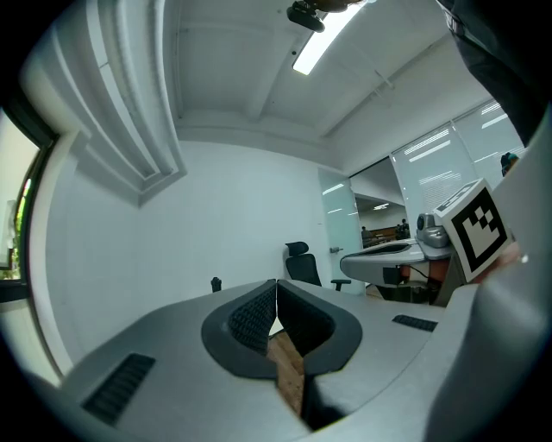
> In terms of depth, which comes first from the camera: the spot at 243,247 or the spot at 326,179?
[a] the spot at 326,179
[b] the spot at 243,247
[b] the spot at 243,247
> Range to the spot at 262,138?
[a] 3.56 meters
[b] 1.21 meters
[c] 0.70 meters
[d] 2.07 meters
[d] 2.07 meters
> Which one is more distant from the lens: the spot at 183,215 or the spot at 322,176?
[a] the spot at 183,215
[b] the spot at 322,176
[b] the spot at 322,176
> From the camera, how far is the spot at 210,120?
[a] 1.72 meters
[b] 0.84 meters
[a] 1.72 meters
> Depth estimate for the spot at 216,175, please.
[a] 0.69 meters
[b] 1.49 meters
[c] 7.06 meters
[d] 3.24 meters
[b] 1.49 meters
